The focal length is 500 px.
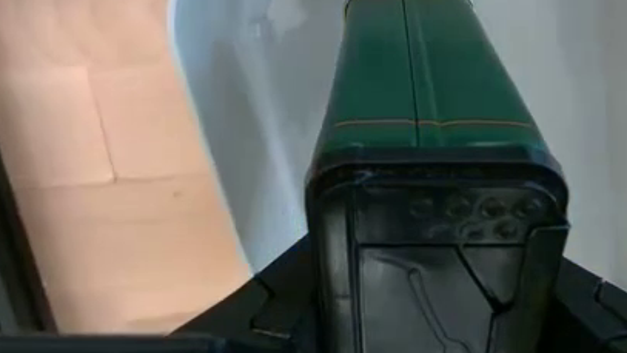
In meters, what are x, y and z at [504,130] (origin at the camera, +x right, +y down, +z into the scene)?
(0.024, -0.006, 0.061)

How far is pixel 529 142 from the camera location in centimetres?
5.9

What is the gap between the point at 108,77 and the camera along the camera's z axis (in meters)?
0.19

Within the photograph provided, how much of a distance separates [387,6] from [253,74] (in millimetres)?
81

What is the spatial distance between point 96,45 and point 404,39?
0.14 metres

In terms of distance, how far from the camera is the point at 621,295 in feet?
0.22

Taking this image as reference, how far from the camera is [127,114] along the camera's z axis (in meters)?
0.20

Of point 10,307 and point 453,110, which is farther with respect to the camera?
point 10,307

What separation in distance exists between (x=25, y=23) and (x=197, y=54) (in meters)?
0.11

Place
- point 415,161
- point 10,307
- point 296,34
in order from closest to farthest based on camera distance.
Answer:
point 415,161 < point 296,34 < point 10,307

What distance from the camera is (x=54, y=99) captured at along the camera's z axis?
0.635 feet

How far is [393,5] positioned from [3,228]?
0.17 meters

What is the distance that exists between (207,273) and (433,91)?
0.17m

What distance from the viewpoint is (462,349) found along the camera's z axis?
67 millimetres

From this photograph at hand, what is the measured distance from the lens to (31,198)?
0.21 meters

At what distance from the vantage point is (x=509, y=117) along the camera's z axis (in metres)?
0.06

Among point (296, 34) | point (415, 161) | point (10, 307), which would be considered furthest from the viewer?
point (10, 307)

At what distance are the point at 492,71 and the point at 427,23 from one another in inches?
1.00

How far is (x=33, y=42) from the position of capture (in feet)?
0.61

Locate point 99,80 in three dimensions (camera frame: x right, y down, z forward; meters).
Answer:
(-0.078, -0.036, 0.191)

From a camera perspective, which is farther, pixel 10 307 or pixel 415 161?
pixel 10 307

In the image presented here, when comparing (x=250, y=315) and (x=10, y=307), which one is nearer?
(x=250, y=315)

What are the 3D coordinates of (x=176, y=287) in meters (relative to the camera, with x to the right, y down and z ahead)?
(-0.058, 0.047, 0.222)
